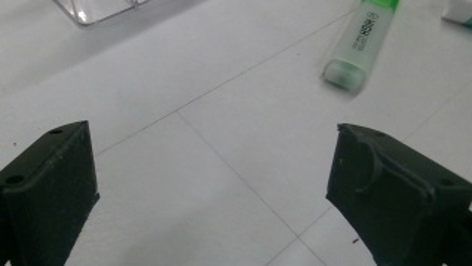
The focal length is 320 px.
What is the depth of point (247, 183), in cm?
15.9
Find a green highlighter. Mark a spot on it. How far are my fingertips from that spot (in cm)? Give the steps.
Where the fingertips would meet: at (205, 158), depth: about 10.8 cm
Green highlighter: at (364, 39), depth: about 19.8 cm
Ahead = object depth - fingertip depth = 19.8 - 10.8 = 9.0 cm
Right of the fingertips: about 10.2 cm
Down from the fingertips: about -7.8 cm
Straight-line distance = sqrt(ahead^2 + right^2 + down^2) = sqrt(9.0^2 + 10.2^2 + (-7.8)^2) = 15.7 cm
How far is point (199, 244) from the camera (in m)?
0.142
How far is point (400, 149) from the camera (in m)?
0.085
